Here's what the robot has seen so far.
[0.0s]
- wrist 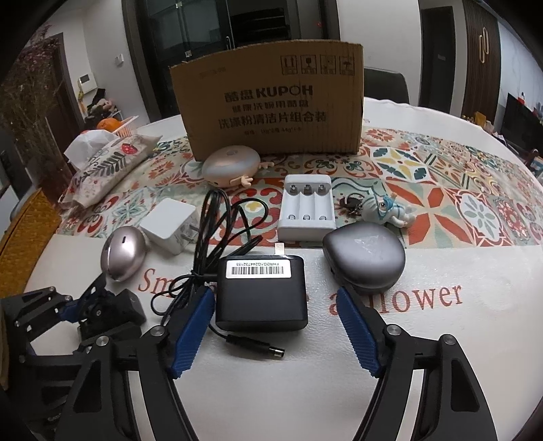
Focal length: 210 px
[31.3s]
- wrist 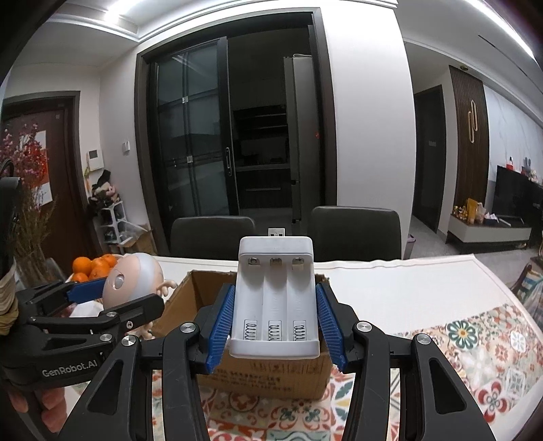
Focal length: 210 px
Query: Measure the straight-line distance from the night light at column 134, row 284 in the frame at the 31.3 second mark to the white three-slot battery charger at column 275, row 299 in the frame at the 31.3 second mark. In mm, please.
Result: 105
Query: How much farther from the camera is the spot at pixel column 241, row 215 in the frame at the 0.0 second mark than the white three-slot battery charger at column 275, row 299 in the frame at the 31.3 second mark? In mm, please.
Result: 77
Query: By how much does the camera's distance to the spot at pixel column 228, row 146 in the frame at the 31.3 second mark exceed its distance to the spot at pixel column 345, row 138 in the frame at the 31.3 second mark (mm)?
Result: 218
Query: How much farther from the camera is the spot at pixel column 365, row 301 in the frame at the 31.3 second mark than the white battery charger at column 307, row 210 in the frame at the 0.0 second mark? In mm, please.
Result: 268
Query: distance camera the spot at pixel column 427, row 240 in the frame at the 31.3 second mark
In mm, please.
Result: 2191
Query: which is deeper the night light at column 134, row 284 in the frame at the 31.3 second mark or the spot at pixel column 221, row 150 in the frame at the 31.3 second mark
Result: spot at pixel column 221, row 150 in the frame at the 31.3 second mark
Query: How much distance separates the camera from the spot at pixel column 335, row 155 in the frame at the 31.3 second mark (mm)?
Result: 1245
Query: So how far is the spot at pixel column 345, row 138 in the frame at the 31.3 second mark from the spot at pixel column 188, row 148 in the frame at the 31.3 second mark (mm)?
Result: 1174
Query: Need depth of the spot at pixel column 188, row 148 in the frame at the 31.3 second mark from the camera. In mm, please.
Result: 1459
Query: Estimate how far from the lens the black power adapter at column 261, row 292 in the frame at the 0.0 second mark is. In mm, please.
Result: 111
